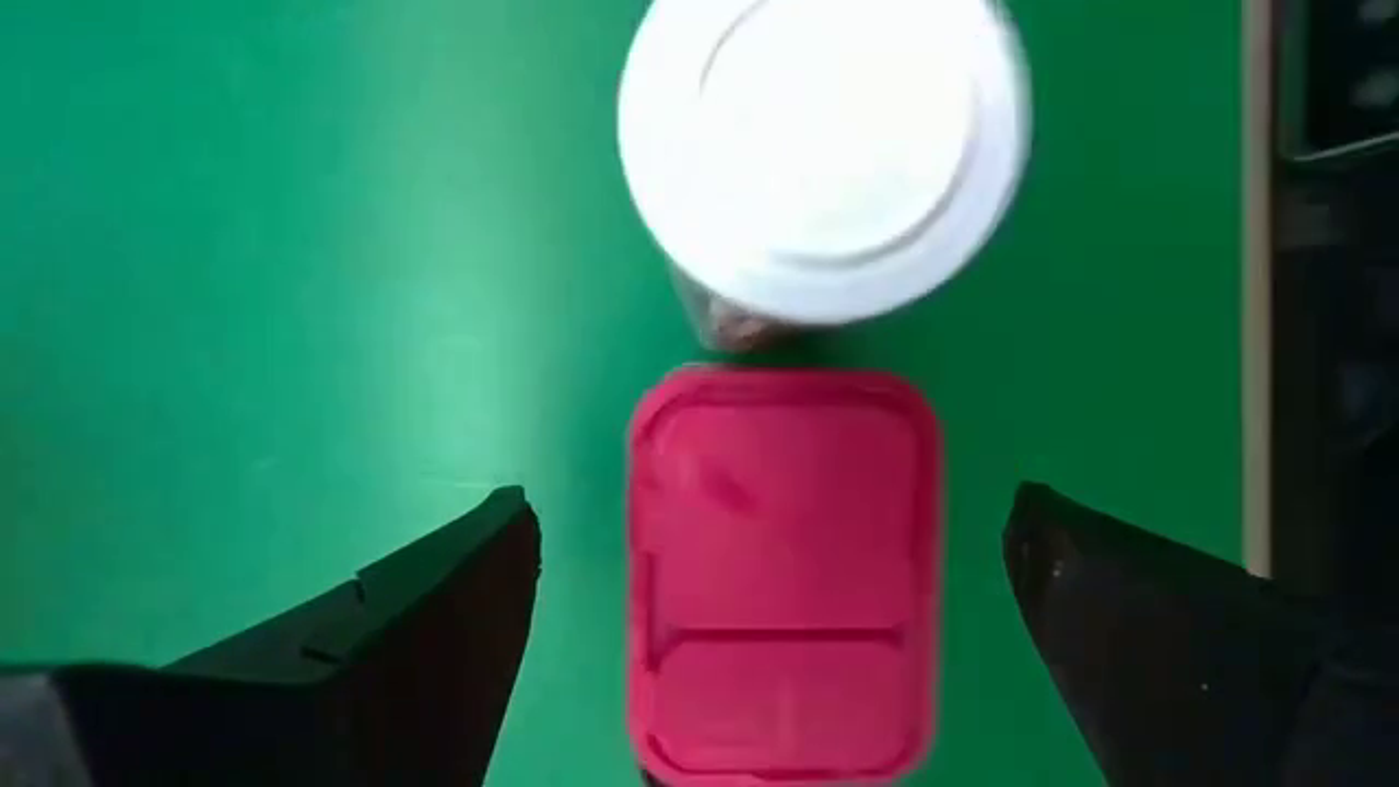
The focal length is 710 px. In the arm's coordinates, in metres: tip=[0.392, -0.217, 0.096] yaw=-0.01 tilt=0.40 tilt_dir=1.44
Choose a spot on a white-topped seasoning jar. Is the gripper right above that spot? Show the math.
White-topped seasoning jar: pixel (825, 149)
Spot straight below the gripper: (770, 524)
Error right in the image ≈ 0.003 m
Error up in the image ≈ 0.047 m
Image right, in the arm's axes = (cos(yaw), sin(yaw)) = (cos(-0.01), sin(-0.01)) = (1.000, -0.010)
Image up, in the arm's axes = (-sin(yaw), cos(yaw)) = (0.010, 1.000)
Move = error right × image right + error up × image up = 0.003 × (1.000, -0.010) + 0.047 × (0.010, 1.000) = (0.003, 0.047) m
Goal = tip + move = (0.392, -0.217) + (0.003, 0.047) = (0.395, -0.170) m
Length of the move = √(0.003² + 0.047²) = 0.047 m
Lined up (within 0.02 m)? 0.047 ≥ 0.02, so no
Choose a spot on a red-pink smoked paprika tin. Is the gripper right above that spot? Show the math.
Red-pink smoked paprika tin: pixel (781, 573)
Spot straight below the gripper: (770, 524)
Error right in the image ≈ 0.001 m
Error up in the image ≈ -0.007 m
Image right, in the arm's axes = (cos(yaw), sin(yaw)) = (cos(-0.01), sin(-0.01)) = (1.000, -0.010)
Image up, in the arm's axes = (-sin(yaw), cos(yaw)) = (0.010, 1.000)
Move = error right × image right + error up × image up = 0.001 × (1.000, -0.010) + (-0.007) × (0.010, 1.000) = (0.001, -0.007) m
Goal = tip + move = (0.392, -0.217) + (0.001, -0.007) = (0.393, -0.224) m
Length of the move = √(0.001² + (-0.007)²) = 0.007 m
Lined up (within 0.02 m)? 0.007 < 0.02, so yes
